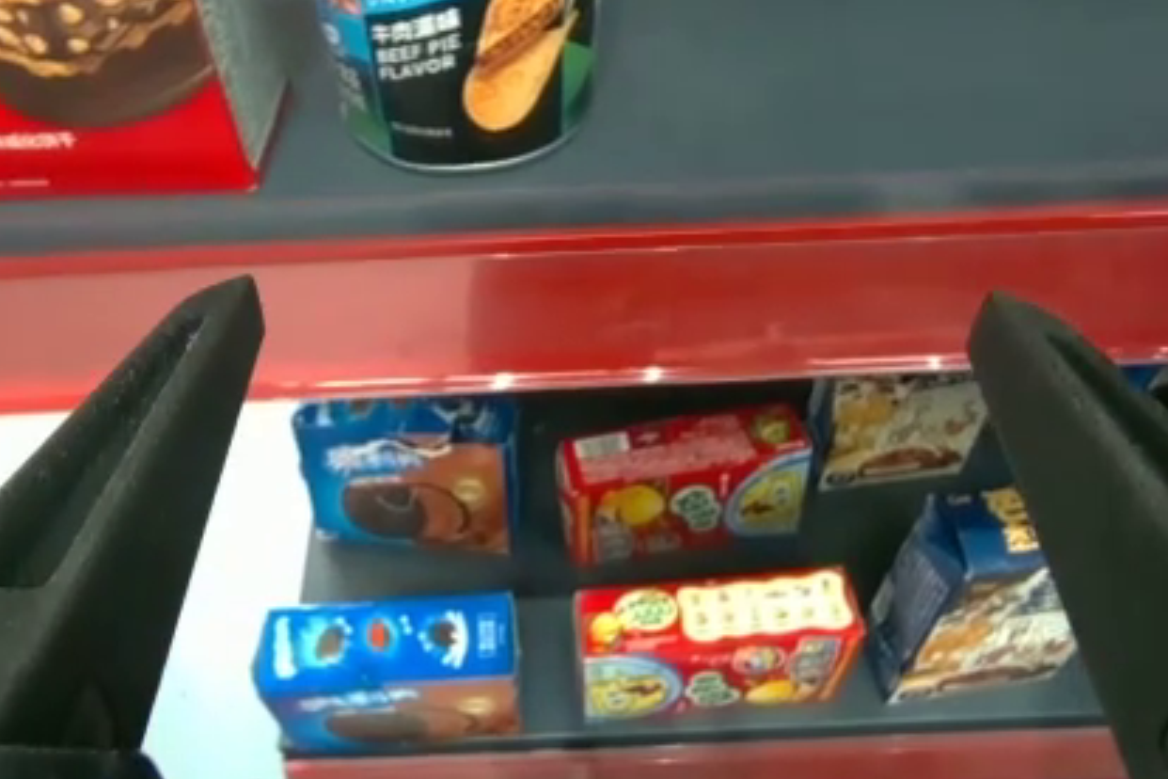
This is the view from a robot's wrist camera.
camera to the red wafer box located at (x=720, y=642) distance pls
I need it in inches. 19.0 in.
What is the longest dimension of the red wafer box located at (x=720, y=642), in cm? 14.9 cm.
